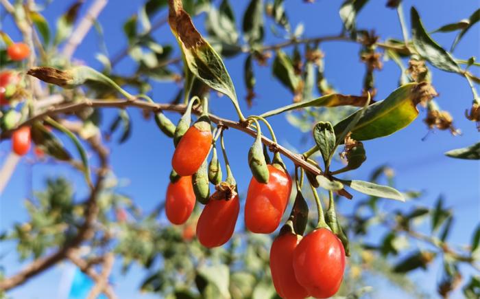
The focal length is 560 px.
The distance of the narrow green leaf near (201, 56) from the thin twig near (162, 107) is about 2.7 cm.
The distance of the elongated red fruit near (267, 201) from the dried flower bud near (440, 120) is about 8.7 cm.
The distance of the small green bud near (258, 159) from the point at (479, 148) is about 7.5 cm.
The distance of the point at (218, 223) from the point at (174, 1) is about 6.0 cm.
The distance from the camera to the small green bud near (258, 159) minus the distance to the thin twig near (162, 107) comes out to -2.9 cm.
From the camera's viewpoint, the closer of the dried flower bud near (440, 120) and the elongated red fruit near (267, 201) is the elongated red fruit.
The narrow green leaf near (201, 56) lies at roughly 15.0 cm from the camera.
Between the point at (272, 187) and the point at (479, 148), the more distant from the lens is the point at (479, 148).
